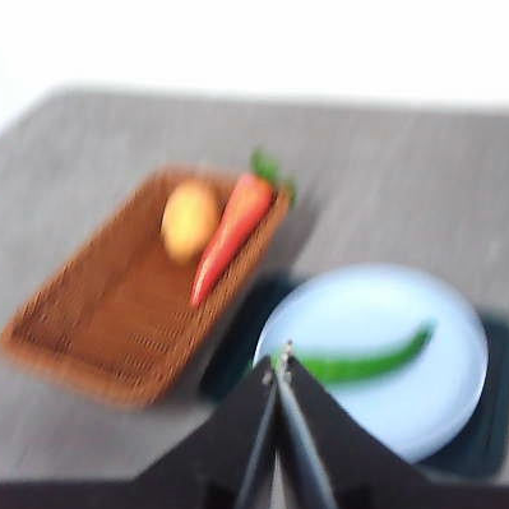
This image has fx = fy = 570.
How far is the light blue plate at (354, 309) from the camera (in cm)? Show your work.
Physical size ≈ 19.5 cm
Edge pixels: (298, 288), (475, 403)
Size in the image = √((475 − 298)² + (403 − 288)²) = 211 px
Depth = focal length × physical size / size in the image = 570 × 19.5 / 211 = 52.7 cm
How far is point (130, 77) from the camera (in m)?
0.978
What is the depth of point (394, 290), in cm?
55.7
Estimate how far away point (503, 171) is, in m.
0.679
